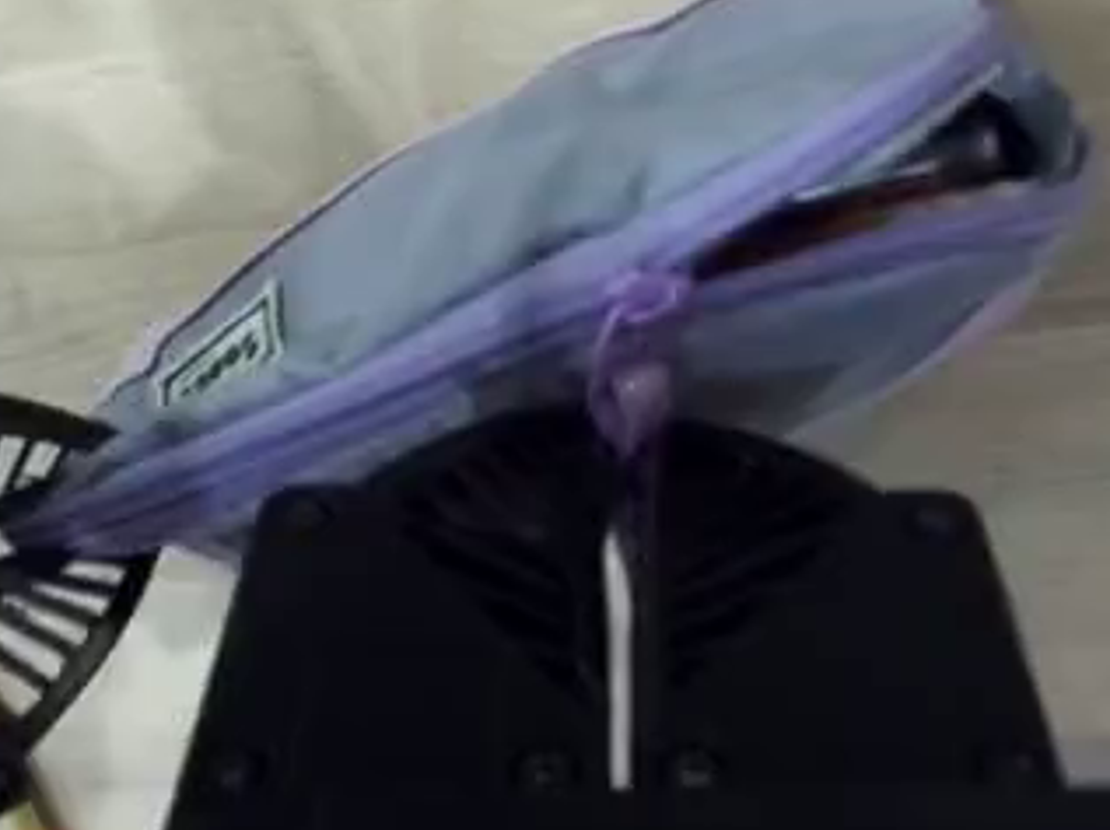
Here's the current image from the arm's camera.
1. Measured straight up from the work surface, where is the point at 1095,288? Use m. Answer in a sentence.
Relative to the work surface, the height of the point at 1095,288 is 0.000 m.
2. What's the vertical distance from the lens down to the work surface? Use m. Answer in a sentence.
The camera is 0.276 m above the work surface.
